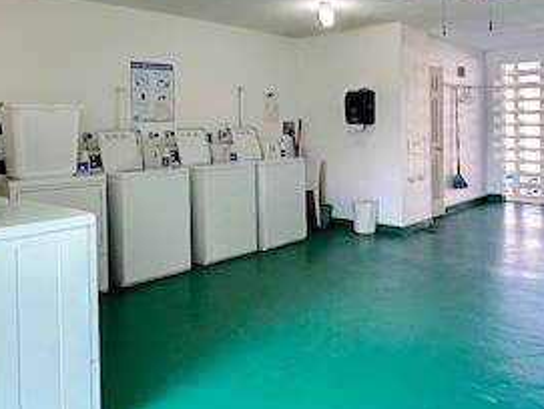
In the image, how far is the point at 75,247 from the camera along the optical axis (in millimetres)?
2142

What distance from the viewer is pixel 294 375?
2.75 m

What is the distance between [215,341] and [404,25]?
3996mm

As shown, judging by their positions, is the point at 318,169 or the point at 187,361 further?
the point at 318,169

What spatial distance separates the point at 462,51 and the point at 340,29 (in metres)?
2.32

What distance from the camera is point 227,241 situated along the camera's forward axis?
4.99m

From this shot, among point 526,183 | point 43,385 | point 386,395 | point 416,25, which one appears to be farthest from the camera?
point 526,183

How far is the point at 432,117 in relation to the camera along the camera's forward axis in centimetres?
633

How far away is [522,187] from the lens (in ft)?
25.2

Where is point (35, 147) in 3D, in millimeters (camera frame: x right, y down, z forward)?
(-1690, -444, 3844)

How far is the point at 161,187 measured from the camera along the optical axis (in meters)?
4.46

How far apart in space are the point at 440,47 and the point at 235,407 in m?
5.57

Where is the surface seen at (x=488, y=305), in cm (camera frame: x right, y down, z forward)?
(148, 65, 363)

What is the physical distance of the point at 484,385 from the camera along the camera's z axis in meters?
2.60

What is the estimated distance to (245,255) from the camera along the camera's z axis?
5.16m

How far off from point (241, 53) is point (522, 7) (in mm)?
2905

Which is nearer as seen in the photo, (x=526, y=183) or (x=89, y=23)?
(x=89, y=23)

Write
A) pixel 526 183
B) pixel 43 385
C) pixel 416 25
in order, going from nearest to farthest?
pixel 43 385 → pixel 416 25 → pixel 526 183

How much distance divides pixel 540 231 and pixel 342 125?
2.54 metres

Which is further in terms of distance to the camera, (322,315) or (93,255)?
(322,315)

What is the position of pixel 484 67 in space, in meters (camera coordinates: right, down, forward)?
(3.26, -2.13, 7.66)

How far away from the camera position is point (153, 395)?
103 inches

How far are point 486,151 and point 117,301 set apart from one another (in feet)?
19.9
